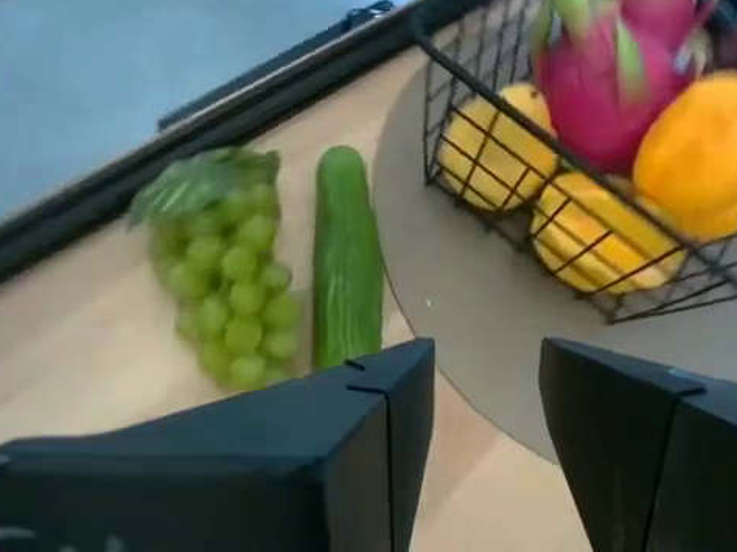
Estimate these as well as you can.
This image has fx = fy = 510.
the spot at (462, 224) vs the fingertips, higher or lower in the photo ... higher
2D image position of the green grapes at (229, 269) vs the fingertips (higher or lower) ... higher
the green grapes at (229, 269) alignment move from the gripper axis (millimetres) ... 116 to the left and 25 down
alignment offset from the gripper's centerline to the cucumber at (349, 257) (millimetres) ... 63 to the left and 28 down
